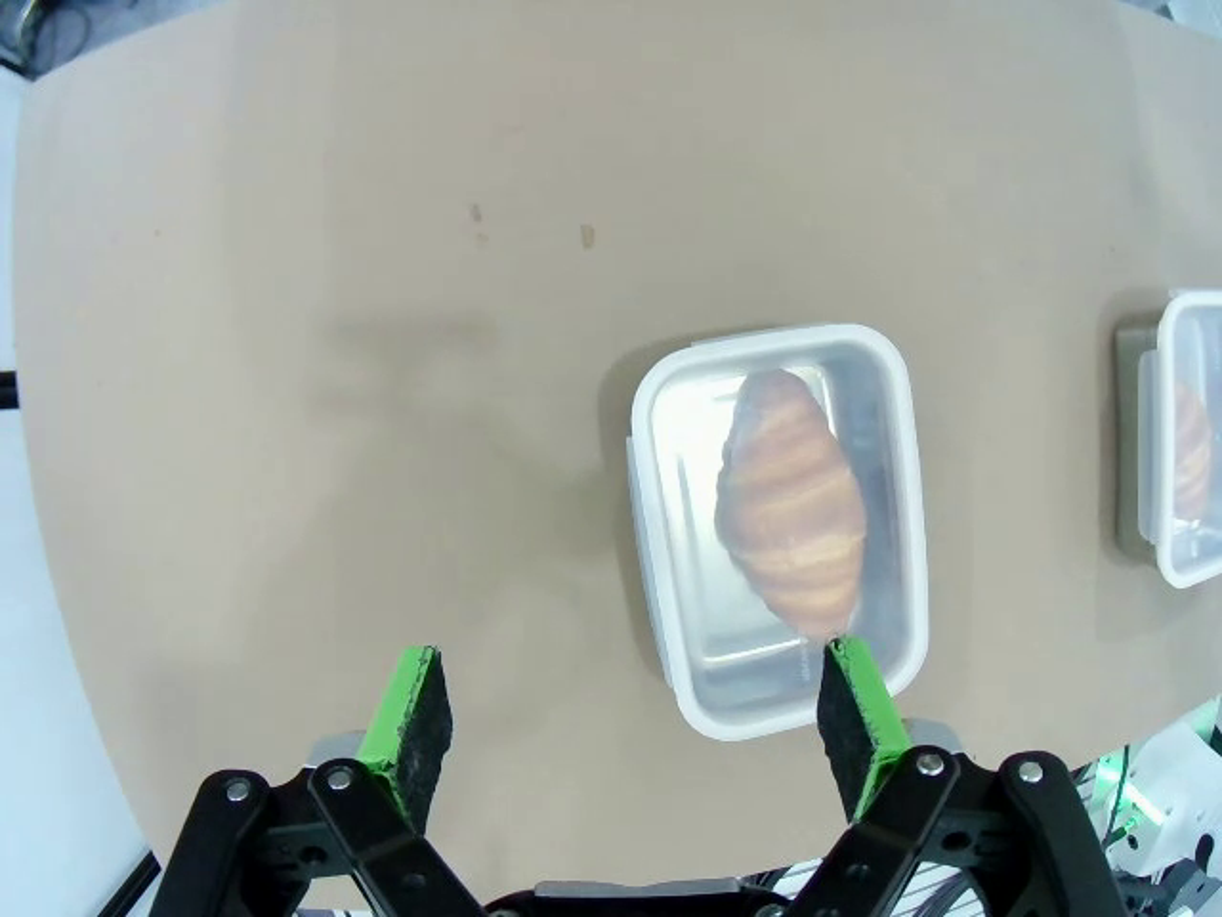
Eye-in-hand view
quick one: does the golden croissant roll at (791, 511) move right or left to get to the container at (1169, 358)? right
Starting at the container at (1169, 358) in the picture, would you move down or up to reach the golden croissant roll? down
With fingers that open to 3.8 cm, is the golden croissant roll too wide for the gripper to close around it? yes
